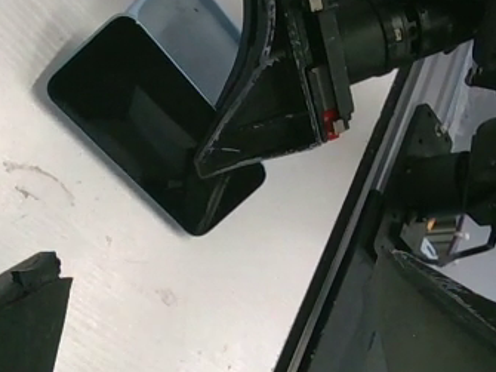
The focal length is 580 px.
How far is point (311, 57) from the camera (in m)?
0.35
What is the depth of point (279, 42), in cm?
34.6
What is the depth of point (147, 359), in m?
0.38
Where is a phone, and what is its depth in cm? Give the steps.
Pixel: (120, 88)
Edges: (83, 47), (230, 212)
Size in the image = √((230 - 83)² + (212 - 47)²) = 221 px
Physical size ≈ 15.2 cm
Distance = focal length · physical size / size in the image = 580 · 15.2 / 221 = 39.9 cm
